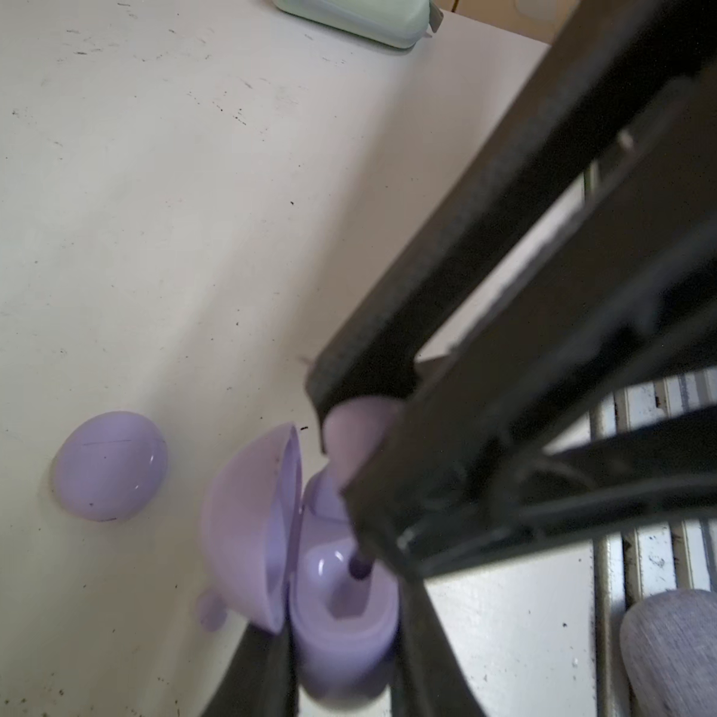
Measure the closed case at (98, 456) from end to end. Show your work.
Actual size ~ 4.9 cm
Endpoints: (73, 431), (146, 504)
Apparent size = sqrt((146 - 73)**2 + (504 - 431)**2) = 103 px
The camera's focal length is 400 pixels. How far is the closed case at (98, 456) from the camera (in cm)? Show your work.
Depth = focal length * actual size / apparent size = 400 * 4.9 / 103 = 19.0 cm
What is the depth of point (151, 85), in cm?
36.6
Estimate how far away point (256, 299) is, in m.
0.270
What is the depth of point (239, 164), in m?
0.331
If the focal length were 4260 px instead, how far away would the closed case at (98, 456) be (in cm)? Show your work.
Depth = focal length * actual size / apparent size = 4260 * 4.9 / 103 = 202.7 cm
